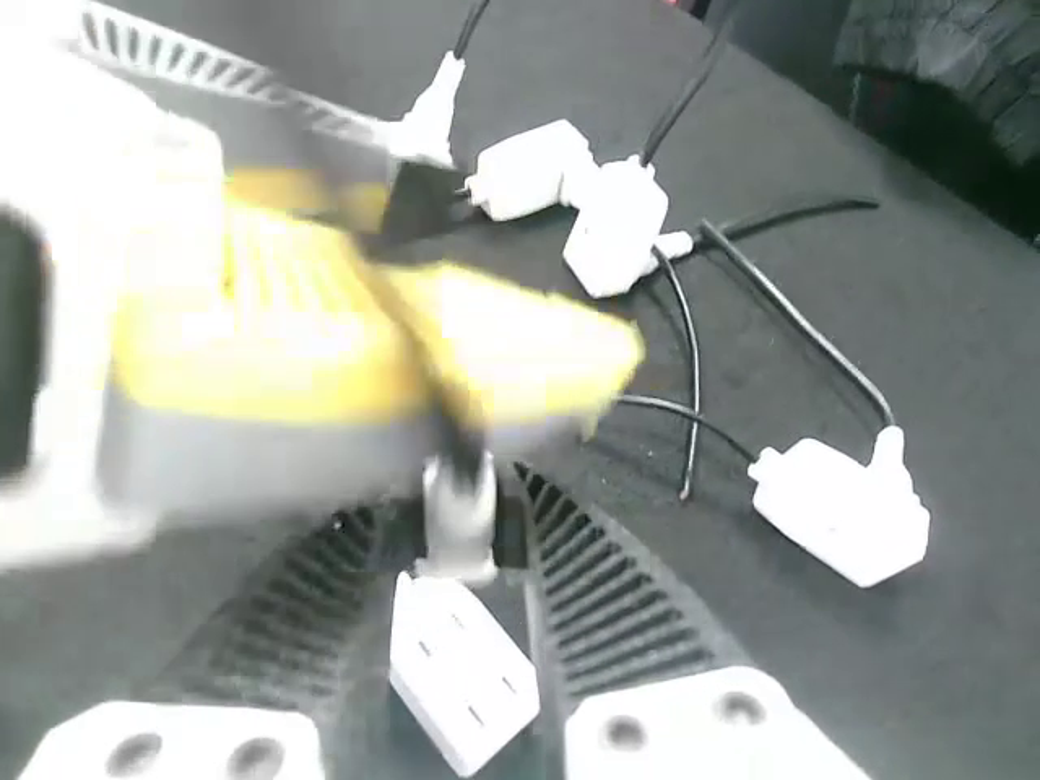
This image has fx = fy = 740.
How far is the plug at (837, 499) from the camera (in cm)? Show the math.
Actual size ≈ 5.1 cm
Endpoints: (818, 441), (867, 587)
Size in pixels = √((867 − 818)² + (587 − 441)²) = 154 px
Depth = focal length × actual size / size in pixels = 740 × 5.1 / 154 = 24.5 cm
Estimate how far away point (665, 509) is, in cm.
26.0
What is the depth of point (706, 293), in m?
0.33
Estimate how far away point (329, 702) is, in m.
0.08
